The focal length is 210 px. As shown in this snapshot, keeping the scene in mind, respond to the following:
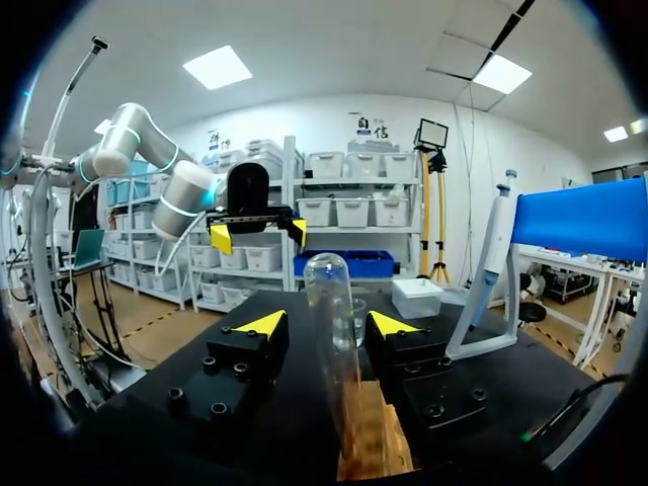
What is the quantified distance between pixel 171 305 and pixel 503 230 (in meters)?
3.009

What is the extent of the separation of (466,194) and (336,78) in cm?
205.0

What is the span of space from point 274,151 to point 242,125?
99.4 cm

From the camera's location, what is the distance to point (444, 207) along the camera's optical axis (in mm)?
2195

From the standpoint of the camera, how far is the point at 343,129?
2.288m

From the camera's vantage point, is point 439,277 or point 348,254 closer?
point 439,277

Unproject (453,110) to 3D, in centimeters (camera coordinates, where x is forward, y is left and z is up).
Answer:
(211.9, -165.6, 166.4)

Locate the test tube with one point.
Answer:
(333, 305)

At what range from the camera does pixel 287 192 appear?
1825 mm

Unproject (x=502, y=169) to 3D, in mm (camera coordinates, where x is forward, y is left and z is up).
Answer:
(2080, -2374, 906)

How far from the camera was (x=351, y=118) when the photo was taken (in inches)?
89.48

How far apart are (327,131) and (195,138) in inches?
78.44

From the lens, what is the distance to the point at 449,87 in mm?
1798

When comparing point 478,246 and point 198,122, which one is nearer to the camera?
point 478,246

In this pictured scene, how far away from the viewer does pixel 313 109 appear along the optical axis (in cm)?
231.7

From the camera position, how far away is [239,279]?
2272 millimetres

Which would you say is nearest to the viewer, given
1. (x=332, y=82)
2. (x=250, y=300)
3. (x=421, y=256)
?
(x=250, y=300)

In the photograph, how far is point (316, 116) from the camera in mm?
2317
